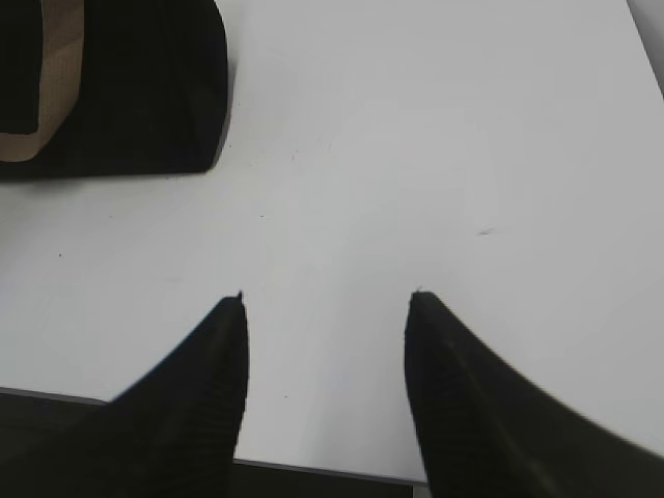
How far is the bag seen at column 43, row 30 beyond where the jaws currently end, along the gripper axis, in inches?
10.6
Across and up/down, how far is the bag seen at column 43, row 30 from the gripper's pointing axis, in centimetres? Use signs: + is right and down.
(-18.5, -5.3)
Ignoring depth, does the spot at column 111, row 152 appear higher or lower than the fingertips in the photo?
higher
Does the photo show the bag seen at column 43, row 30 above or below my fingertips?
above
